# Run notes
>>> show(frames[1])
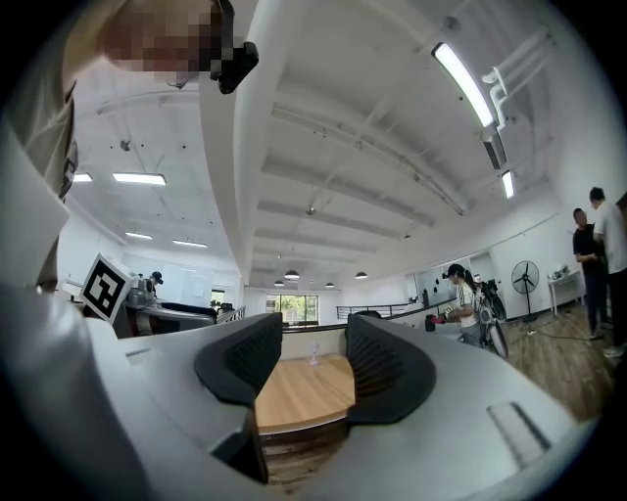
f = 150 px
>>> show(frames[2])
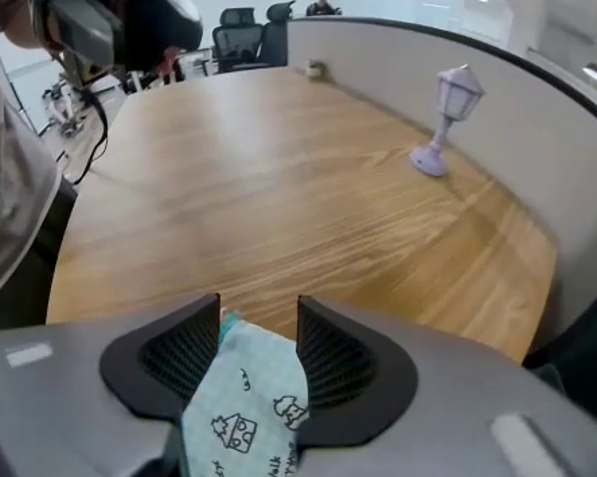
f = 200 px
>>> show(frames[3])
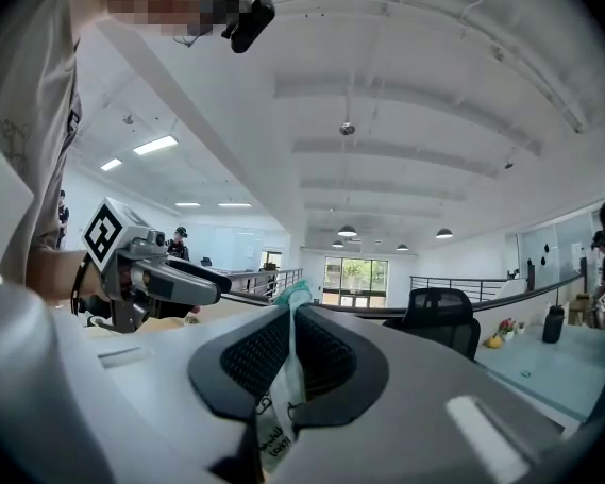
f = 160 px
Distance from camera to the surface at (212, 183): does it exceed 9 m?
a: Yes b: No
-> b: No
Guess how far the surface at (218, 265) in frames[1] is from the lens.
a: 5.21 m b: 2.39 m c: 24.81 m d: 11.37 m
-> a: 5.21 m
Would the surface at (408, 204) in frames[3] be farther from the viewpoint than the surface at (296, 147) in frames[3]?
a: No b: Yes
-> b: Yes
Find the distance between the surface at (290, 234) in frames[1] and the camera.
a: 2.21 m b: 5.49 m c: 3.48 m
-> b: 5.49 m
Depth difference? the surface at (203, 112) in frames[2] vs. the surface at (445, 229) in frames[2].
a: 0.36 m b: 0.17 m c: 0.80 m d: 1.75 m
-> b: 0.17 m
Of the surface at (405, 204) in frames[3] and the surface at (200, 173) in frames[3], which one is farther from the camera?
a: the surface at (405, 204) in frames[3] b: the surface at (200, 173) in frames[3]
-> a: the surface at (405, 204) in frames[3]
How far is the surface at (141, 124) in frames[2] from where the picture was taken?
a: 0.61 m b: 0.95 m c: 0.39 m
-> c: 0.39 m
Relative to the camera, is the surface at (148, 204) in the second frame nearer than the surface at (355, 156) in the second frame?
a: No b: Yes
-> b: Yes
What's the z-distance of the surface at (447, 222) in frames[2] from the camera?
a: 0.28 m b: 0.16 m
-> a: 0.28 m
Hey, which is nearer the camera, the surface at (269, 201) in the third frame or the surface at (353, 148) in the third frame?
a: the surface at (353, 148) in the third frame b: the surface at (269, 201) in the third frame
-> b: the surface at (269, 201) in the third frame
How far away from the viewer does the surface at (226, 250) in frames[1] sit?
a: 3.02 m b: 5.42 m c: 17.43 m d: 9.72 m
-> b: 5.42 m
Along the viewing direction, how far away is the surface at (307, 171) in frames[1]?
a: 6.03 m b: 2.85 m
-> b: 2.85 m
